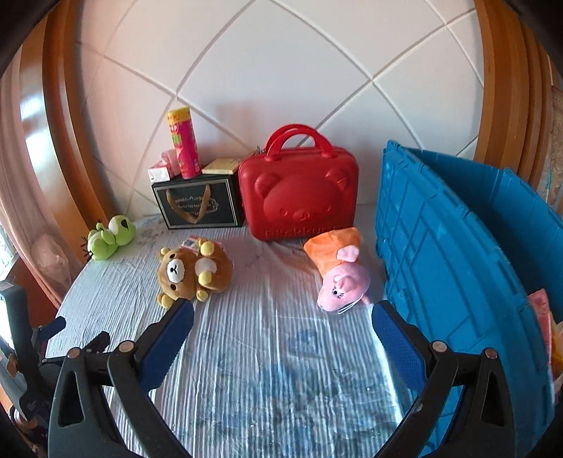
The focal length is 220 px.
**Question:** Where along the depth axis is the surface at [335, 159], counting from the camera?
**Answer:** That's 0.453 metres.

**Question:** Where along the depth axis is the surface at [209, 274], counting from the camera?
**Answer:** That's 0.390 metres.

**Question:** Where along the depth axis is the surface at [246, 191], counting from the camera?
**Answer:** That's 0.481 metres.

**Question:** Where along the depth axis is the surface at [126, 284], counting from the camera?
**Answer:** That's 0.497 metres.

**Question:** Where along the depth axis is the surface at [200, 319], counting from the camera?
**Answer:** That's 0.417 metres.

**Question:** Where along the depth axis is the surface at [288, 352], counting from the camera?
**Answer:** That's 0.356 metres.

